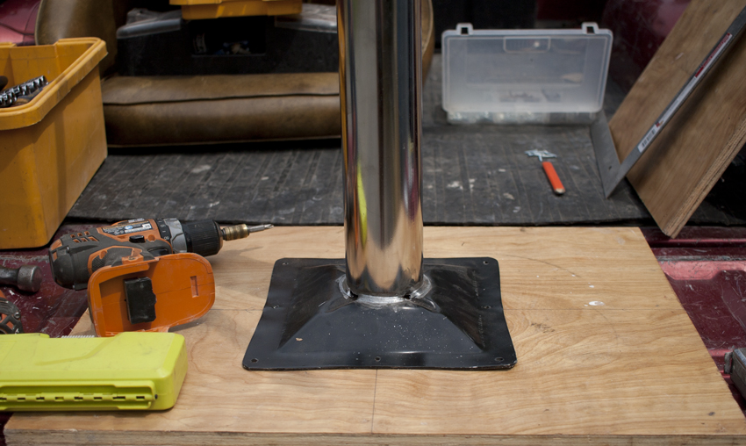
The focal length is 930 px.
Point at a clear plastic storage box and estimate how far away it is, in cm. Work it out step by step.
Position in the image: (525, 74)
Edges: (444, 77), (607, 70)
Span in pixels = √((607 − 444)² + (77 − 70)²) = 163 px
Actual span ≈ 29.0 cm
Distance = focal length × actual span ÷ span in pixels = 930 × 29.0 ÷ 163 = 165.5 cm
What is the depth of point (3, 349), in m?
0.920
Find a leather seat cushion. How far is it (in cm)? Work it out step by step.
Position in the image: (220, 108)
Edges: (104, 111), (338, 104)
Span in pixels = √((338 − 104)² + (111 − 104)²) = 234 px
Actual span ≈ 38.2 cm
Distance = focal length × actual span ÷ span in pixels = 930 × 38.2 ÷ 234 = 151.8 cm
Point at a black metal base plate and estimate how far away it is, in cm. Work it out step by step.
Position in the image: (383, 328)
Edges: (259, 323), (504, 320)
Span in pixels = √((504 − 259)² + (323 − 320)²) = 245 px
Actual span ≈ 25.7 cm
Distance = focal length × actual span ÷ span in pixels = 930 × 25.7 ÷ 245 = 97.6 cm
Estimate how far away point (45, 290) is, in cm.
112.4
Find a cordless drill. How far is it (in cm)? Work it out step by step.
Position in the image: (135, 245)
Edges: (49, 261), (270, 226)
Span in pixels = √((270 − 49)² + (261 − 226)²) = 224 px
Actual span ≈ 24.7 cm
Distance = focal length × actual span ÷ span in pixels = 930 × 24.7 ÷ 224 = 102.5 cm
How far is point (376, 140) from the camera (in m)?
0.924
